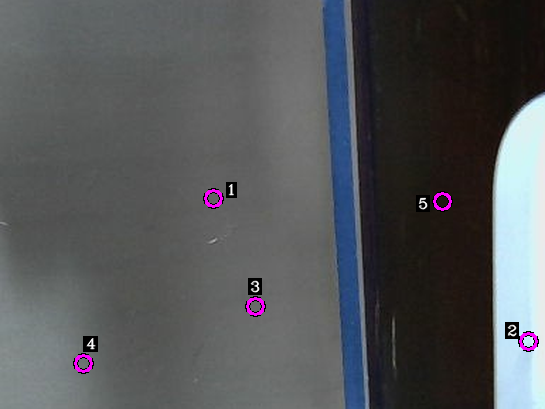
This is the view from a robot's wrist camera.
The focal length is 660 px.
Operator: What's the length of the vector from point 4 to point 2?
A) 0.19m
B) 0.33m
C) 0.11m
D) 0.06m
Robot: A
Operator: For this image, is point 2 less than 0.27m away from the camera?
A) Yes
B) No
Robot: A
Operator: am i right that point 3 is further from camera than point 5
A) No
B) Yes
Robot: B
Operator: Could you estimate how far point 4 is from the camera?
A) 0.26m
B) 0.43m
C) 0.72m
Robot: A
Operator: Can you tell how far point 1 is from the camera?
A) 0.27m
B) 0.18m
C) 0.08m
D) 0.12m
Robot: A
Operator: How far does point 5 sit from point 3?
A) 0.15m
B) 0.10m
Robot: B
